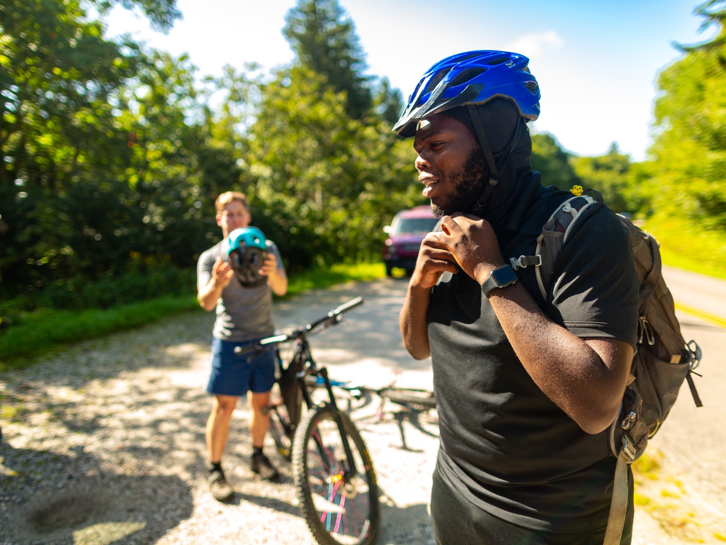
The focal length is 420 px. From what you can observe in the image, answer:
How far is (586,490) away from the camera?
1138 millimetres

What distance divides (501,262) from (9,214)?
9.66m

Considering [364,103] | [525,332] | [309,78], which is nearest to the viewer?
[525,332]

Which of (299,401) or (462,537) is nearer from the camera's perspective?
(462,537)

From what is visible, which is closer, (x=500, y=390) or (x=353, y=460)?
(x=500, y=390)

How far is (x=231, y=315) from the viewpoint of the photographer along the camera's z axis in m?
3.22

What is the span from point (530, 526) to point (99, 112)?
10.2 meters

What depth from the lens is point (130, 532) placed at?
2.77 meters

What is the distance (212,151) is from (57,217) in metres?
4.47

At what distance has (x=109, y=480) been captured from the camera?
331 centimetres

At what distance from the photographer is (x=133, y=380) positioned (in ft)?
17.2

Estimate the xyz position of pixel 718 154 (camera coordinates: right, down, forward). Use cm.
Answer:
(1438, -477, 1675)

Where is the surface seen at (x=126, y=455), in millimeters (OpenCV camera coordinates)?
(-2061, 1594, 3661)

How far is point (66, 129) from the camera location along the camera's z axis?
320 inches

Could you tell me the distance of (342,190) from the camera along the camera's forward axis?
18788 mm

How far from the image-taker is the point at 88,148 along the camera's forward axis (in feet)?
29.5

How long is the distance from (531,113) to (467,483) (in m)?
1.17

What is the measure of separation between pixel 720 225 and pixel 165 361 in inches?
844

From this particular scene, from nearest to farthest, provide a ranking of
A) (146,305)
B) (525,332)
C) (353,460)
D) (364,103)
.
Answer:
(525,332), (353,460), (146,305), (364,103)

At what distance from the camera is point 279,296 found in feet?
32.6

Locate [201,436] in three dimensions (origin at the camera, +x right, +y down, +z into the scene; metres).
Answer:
(-1.53, 1.55, 3.98)

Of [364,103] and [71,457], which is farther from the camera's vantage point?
[364,103]

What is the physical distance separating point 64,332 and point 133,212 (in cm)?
409
